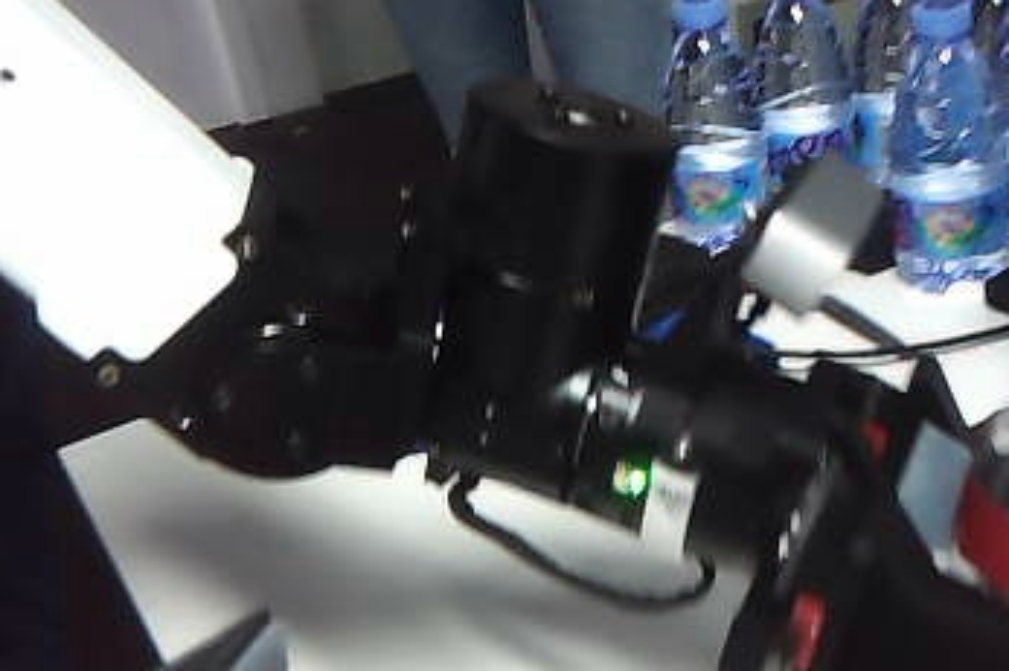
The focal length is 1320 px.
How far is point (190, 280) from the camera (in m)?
0.361
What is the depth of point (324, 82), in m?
3.587
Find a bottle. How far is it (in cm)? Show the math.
Position in the image: (943, 152)
Opposite edges: (933, 1), (955, 279)
Size in the image = sqrt((955 - 933)^2 + (279 - 1)^2) = 279 px
Actual size ≈ 16.2 cm
Depth = focal length * actual size / size in the image = 1320 * 16.2 / 279 = 76.6 cm
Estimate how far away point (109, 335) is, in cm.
35.7
